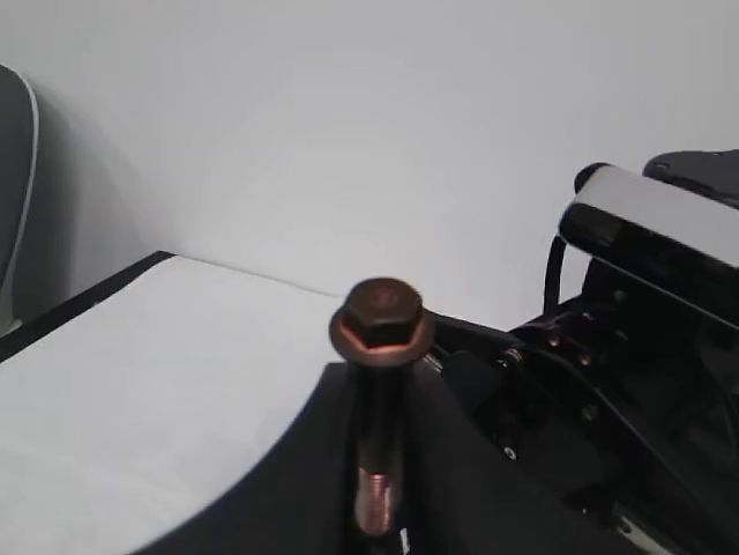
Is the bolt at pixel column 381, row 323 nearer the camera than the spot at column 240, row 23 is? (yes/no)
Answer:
Yes.
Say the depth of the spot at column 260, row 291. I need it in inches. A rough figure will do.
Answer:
About 31 in.
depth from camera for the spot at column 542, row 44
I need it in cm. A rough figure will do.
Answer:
About 58 cm.
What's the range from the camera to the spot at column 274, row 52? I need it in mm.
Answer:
About 681 mm.
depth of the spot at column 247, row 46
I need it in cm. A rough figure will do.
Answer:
About 69 cm.
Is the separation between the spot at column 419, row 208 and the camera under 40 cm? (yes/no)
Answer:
No.
